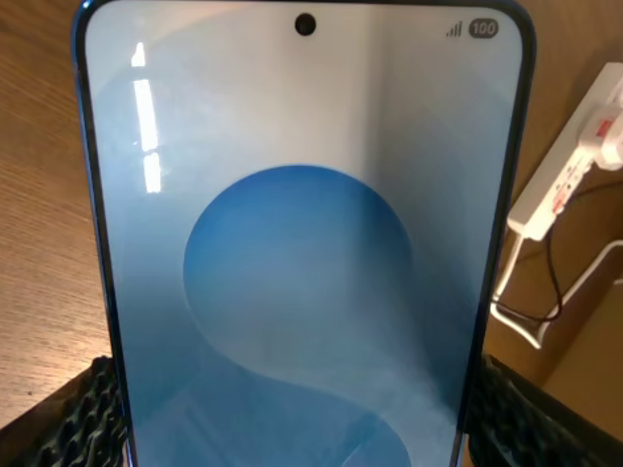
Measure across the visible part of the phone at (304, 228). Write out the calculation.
Real span ~ 7.5 cm
Edges: (97, 228), (503, 228)
Span in the image = 503 - 97 = 406 px
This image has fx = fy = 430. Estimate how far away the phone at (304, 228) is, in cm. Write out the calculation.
Distance from the camera = focal length * real span / span in the image = 430 * 7.5 / 406 = 7.9 cm
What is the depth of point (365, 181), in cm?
7.8
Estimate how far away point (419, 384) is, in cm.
9.0
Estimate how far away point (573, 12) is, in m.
0.398
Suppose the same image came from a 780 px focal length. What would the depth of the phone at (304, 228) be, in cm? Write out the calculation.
Distance from the camera = focal length * real span / span in the image = 780 * 7.5 / 406 = 14.4 cm
